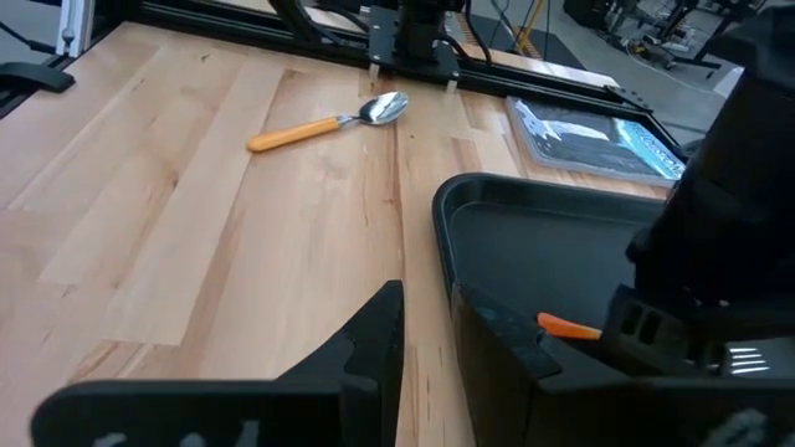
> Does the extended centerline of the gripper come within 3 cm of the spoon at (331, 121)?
no
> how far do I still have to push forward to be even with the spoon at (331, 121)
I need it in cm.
32.6 cm
